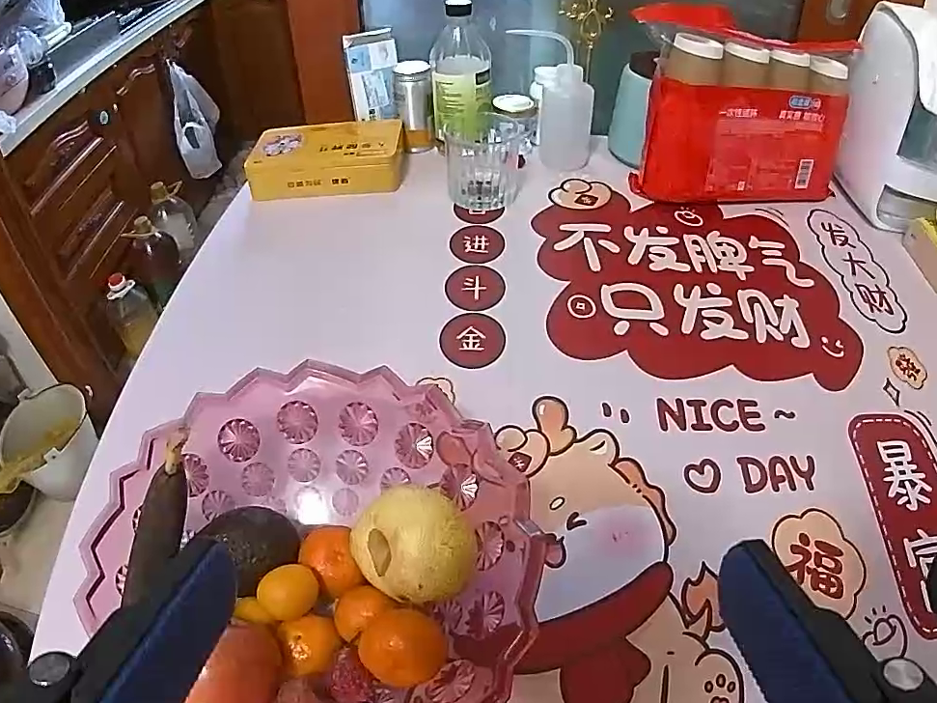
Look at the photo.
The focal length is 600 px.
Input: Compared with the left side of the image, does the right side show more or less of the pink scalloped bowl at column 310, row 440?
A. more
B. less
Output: B.
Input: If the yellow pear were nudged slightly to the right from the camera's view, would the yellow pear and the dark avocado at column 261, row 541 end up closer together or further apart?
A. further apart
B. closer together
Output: A.
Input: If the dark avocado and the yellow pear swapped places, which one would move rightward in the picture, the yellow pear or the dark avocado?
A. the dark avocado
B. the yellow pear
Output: A.
